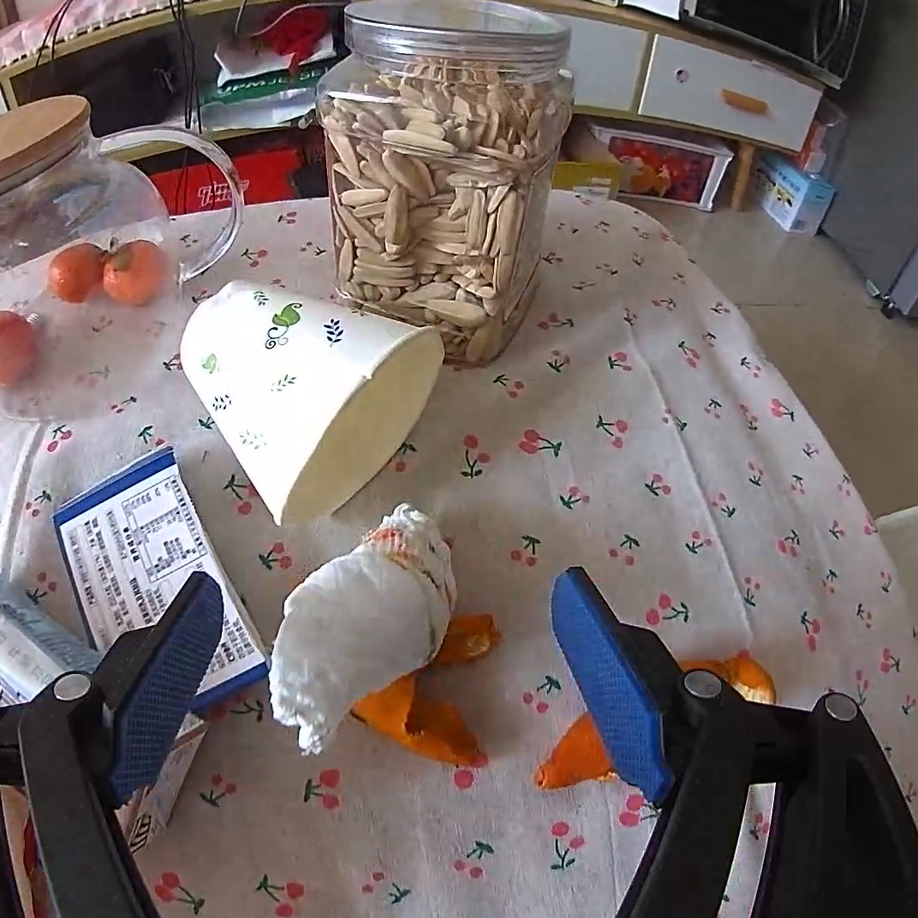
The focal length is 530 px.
Should someone behind the camera, looking the same way, grab the paper cup with their left or right hand if they want to reach across their body? Right.
Ignoring the half of the frame that the paper cup is in, which half remains to look at, left or right? Right.
